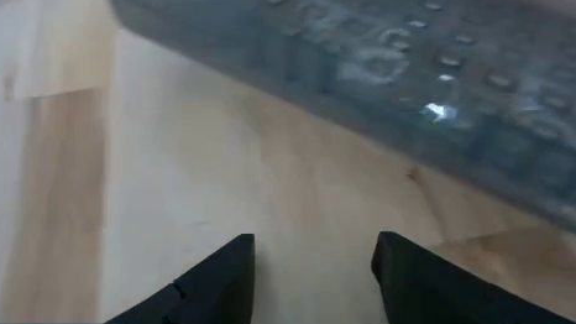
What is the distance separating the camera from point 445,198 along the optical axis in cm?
13.0

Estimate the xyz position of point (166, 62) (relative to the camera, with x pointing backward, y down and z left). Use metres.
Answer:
(-0.169, -0.042, 0.051)

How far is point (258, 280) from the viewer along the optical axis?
0.375 ft

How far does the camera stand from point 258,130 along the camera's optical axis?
14.9cm

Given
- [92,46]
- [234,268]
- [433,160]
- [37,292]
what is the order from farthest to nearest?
[92,46], [433,160], [37,292], [234,268]

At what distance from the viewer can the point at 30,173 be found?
0.462ft

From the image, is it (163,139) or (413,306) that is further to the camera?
(163,139)

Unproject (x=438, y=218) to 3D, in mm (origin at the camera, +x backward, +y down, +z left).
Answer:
(-126, 18, -47)

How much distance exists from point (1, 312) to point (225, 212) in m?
0.070

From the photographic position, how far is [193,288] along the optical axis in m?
0.071

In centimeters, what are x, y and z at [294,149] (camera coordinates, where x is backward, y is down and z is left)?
(-14.5, -0.5, -0.2)

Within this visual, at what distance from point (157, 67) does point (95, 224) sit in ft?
0.235

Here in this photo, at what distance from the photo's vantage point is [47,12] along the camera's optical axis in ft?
0.616

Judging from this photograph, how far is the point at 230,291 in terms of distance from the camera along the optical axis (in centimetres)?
7.4

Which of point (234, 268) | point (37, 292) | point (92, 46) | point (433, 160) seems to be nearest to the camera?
point (234, 268)

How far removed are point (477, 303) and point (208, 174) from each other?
0.318 feet

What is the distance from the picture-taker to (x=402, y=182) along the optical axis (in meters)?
0.135

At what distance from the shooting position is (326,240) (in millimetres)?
124

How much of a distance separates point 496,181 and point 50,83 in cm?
17.4

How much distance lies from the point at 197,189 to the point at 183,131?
0.085 ft

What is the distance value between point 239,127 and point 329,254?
0.059m

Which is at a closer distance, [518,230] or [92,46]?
[518,230]

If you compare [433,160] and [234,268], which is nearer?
[234,268]
